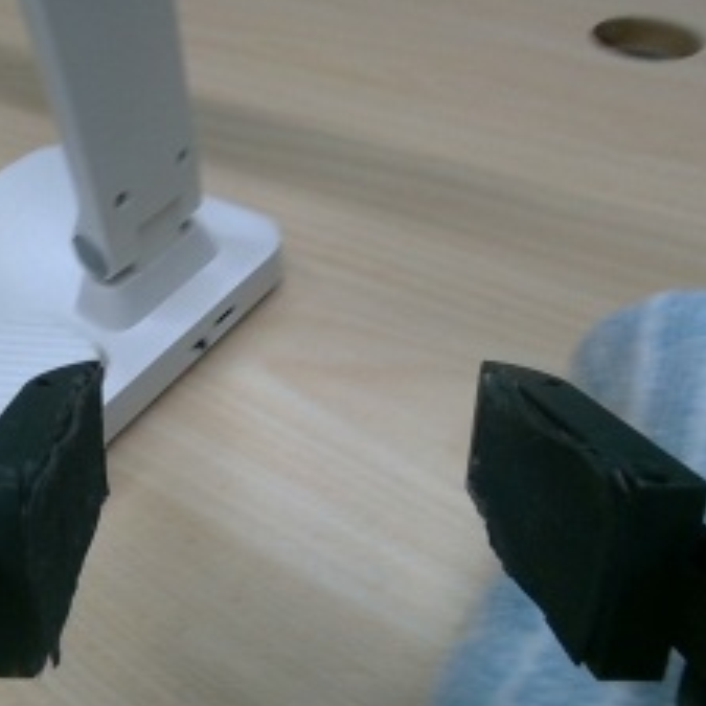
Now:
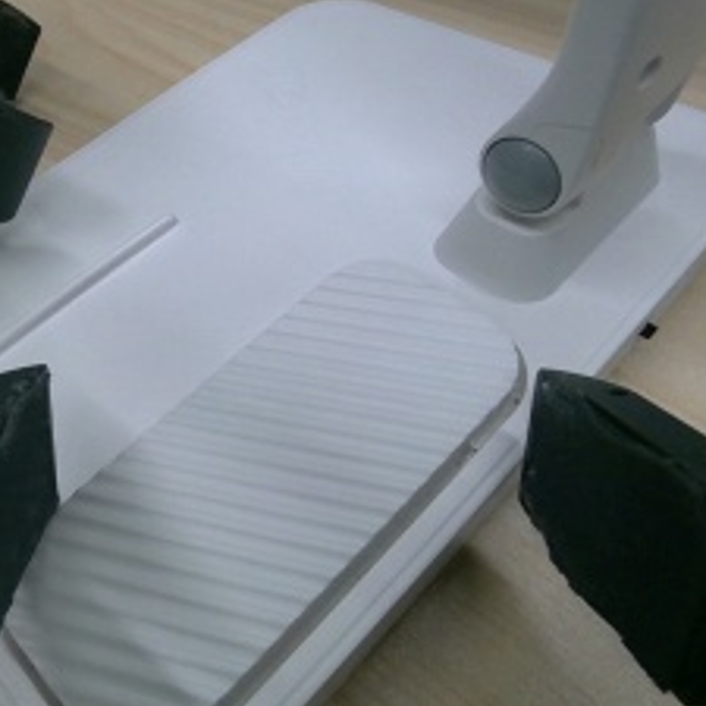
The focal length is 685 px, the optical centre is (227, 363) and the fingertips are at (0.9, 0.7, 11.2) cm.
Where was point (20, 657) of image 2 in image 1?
out of view
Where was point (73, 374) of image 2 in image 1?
out of view
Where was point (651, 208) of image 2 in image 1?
[207, 271]
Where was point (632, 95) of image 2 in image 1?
[116, 213]
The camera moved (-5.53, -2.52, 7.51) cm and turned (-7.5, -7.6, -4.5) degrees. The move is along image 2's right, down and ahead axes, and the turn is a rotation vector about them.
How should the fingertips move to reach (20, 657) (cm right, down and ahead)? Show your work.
Same point in image 1: out of view, so can't triangulate
Depth ≈ 9.3 cm
Right of the camera = (x - centre x) · depth / focal length = (20 - 227) · 9.3 / 685 = -2.8 cm
Down from the camera = (y - centre y) · depth / focal length = (657 - 363) · 9.3 / 685 = 4.0 cm
From the fingertips = (right, down, depth) - fingertips = (-2.8, 4.0, 9.3) - (0.9, 0.7, 11.2) = (-3.7, 3.3, -1.9) cm
Is that point where the fingertips would close? no
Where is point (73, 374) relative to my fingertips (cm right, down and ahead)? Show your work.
Same point in image 1: out of view, so can't triangulate
Depth ≈ 12.5 cm
Right of the camera = (x - centre x) · depth / focal length = (73 - 227) · 12.5 / 685 = -2.8 cm
Down from the camera = (y - centre y) · depth / focal length = (374 - 363) · 12.5 / 685 = 0.2 cm
From the fingertips = (right, down, depth) - fingertips = (-2.8, 0.2, 12.5) - (0.9, 0.7, 11.2) = (-3.7, -0.5, 1.3) cm
Is that point where the fingertips would close? maybe
